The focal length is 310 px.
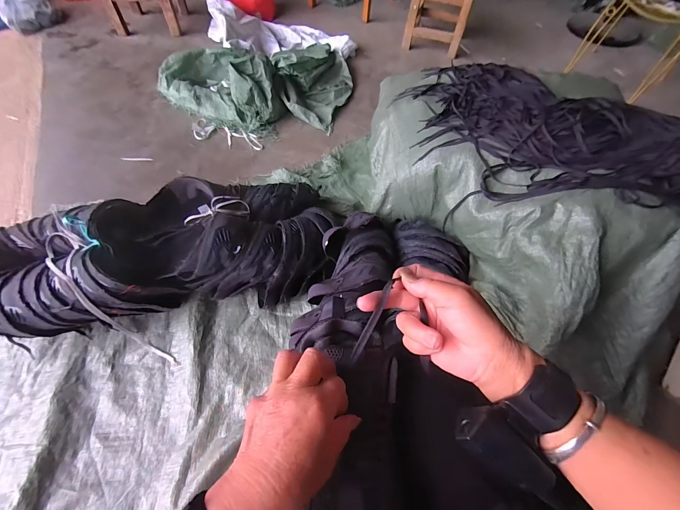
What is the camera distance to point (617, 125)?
0.65 m

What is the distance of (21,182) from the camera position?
44.12 inches

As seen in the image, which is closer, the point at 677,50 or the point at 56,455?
the point at 56,455

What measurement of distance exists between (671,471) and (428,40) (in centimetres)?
193.9

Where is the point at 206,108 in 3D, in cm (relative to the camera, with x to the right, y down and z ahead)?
(-54.2, -59.5, 125.9)

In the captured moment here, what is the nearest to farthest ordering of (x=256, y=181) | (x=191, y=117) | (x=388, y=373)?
(x=388, y=373), (x=256, y=181), (x=191, y=117)

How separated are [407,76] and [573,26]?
1.87 metres

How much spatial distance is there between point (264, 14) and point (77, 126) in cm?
129.5

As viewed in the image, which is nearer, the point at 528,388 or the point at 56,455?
the point at 528,388

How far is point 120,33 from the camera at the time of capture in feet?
5.39

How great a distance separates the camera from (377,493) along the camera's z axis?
0.912 feet

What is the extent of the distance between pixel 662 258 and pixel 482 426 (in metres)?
0.71

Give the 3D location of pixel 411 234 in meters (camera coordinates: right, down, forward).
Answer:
(0.194, -0.056, 0.836)

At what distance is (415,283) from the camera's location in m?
0.29

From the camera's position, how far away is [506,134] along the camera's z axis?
71.7cm

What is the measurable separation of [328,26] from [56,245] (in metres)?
1.86

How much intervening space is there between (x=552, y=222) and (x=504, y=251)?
0.11 meters

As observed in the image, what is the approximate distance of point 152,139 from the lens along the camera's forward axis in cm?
118.5

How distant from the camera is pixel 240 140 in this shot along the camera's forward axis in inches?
47.69

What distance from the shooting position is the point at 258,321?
0.81 meters

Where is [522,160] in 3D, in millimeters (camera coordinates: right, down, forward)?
(411, -213, 700)

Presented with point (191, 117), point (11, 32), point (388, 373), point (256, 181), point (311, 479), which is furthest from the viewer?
point (11, 32)
